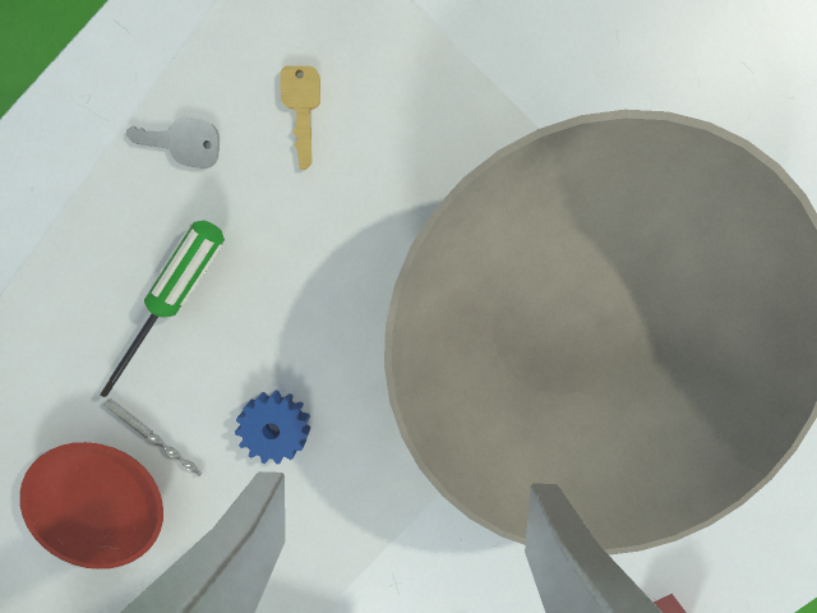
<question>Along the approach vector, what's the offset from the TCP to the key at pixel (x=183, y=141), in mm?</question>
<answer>97 mm</answer>
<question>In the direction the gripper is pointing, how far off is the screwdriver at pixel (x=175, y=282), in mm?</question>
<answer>85 mm</answer>
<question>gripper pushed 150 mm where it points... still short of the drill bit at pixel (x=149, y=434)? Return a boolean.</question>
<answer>False</answer>
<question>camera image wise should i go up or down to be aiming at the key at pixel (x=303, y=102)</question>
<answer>Up</answer>
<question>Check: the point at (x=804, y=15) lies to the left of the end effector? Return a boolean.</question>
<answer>False</answer>
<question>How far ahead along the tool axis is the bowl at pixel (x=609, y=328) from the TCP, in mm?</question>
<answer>105 mm</answer>
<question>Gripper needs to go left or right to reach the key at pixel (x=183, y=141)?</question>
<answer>Left</answer>
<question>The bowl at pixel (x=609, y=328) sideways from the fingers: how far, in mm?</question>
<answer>Right: 104 mm</answer>
